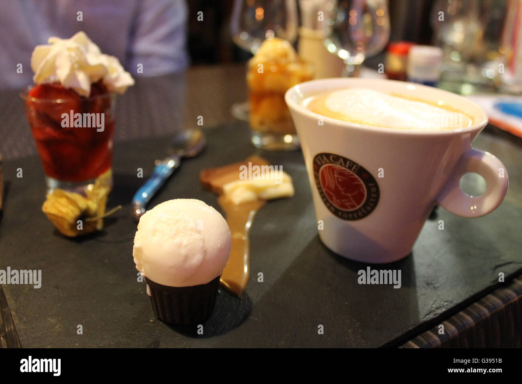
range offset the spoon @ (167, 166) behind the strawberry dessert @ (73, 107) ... 57 mm.
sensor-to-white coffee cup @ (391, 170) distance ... 311 mm.
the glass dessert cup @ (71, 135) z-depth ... 371 mm.
